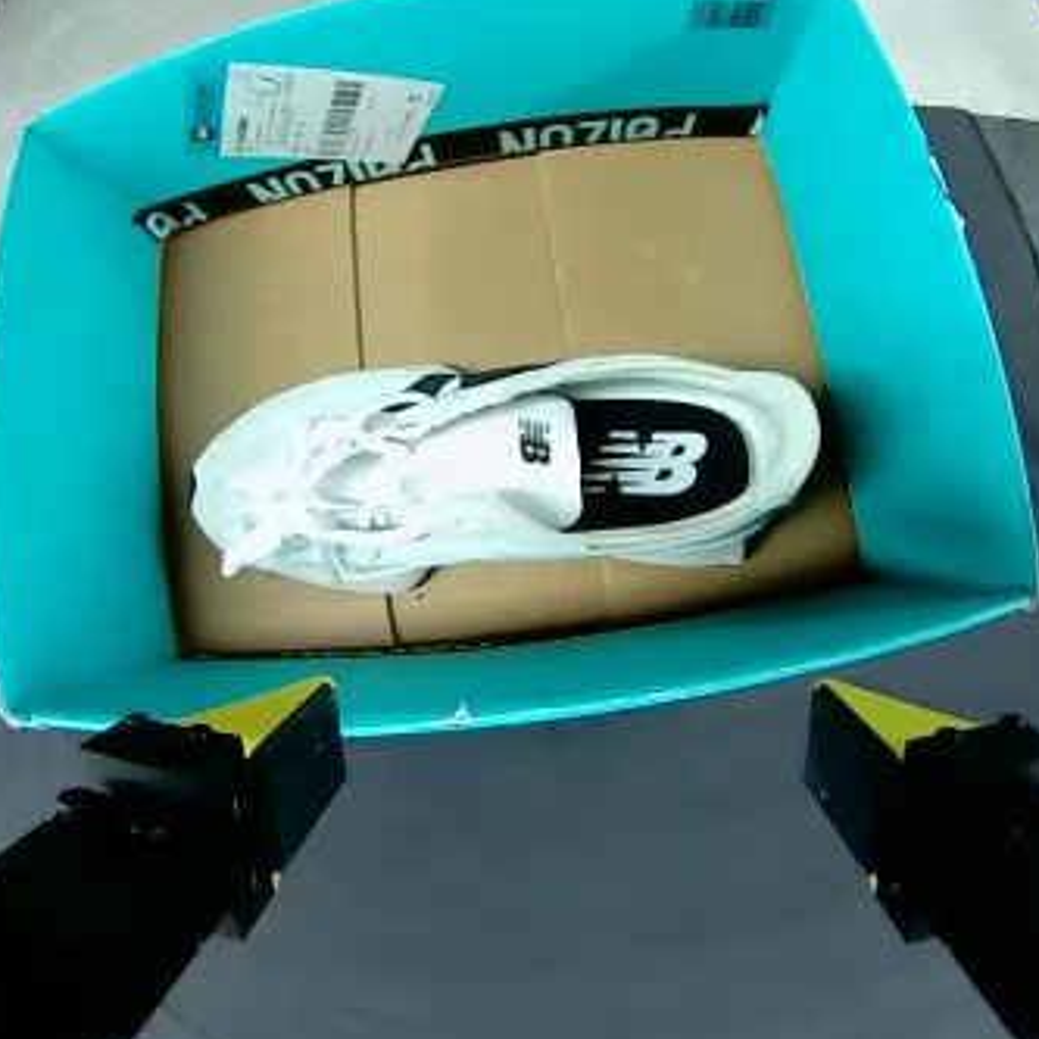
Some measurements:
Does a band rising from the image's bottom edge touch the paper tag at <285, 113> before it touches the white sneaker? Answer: no
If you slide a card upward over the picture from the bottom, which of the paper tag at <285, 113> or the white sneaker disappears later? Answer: the paper tag
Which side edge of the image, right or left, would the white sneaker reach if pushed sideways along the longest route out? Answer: right
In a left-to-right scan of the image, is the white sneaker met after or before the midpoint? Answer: before
